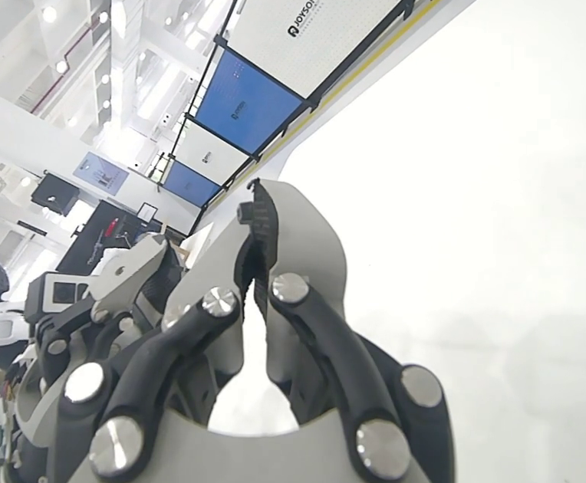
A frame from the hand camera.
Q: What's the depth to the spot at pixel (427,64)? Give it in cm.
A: 38.5 cm
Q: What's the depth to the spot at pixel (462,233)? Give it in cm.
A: 23.9 cm
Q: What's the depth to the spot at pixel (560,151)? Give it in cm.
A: 20.7 cm
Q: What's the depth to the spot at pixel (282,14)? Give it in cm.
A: 238.1 cm
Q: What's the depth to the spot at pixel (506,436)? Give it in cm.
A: 16.9 cm
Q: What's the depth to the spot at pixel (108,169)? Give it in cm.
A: 492.8 cm
